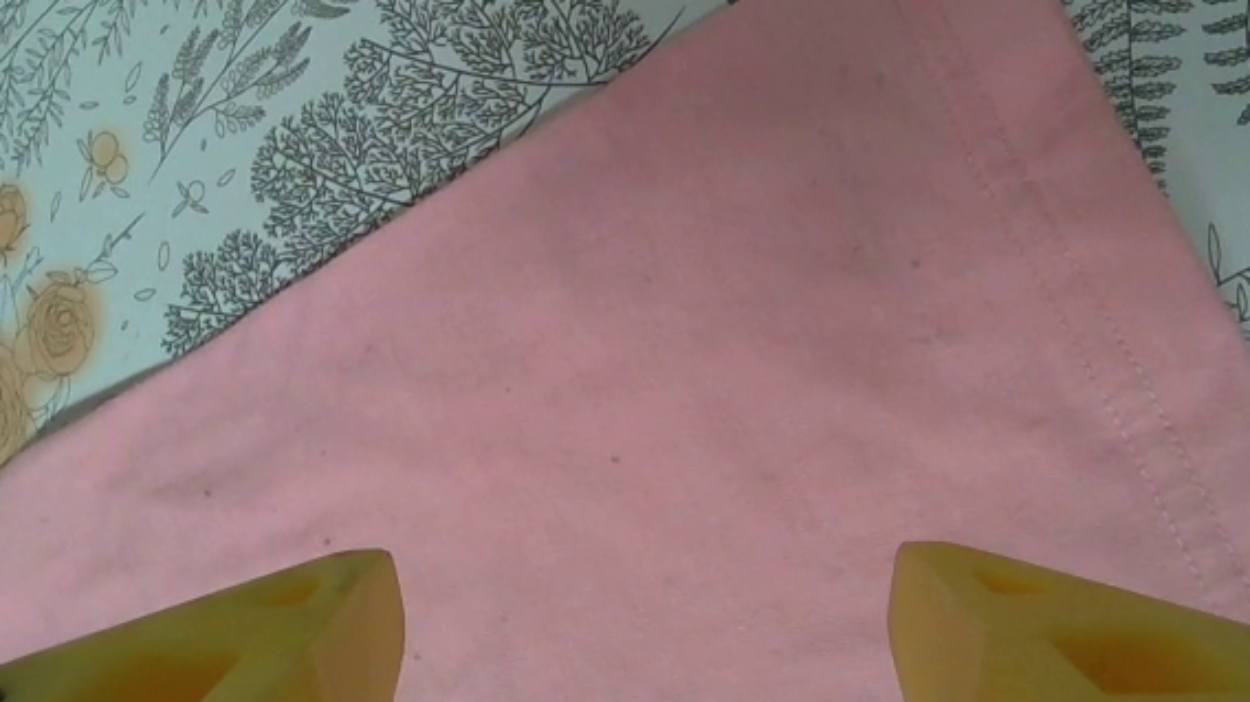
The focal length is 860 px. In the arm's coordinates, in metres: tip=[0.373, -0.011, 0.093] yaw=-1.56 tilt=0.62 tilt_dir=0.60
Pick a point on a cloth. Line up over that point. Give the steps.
Cloth: at (846, 287)
Where the gripper would land: (794, 463)
Gap right in the image ≈ 0.011 m
Gap up in the image ≈ 0.034 m
Image right, in the arm's axes = (cos(yaw), sin(yaw)) = (cos(-1.56), sin(-1.56)) = (0.011, -1.000)
Image up, in the arm's axes = (-sin(yaw), cos(yaw)) = (1.000, 0.011)
Move = gap right · image right + gap up · image up = 0.011 · (0.011, -1.000) + 0.034 · (1.000, 0.011) = (0.034, -0.011) m
Target = tip + move = (0.373, -0.011) + (0.034, -0.011) = (0.407, -0.022) m
Distance to move = √(0.034² + (-0.011)²) = 0.036 m
Lined up already (within 0.02 m)? 0.036 ≥ 0.02, so no
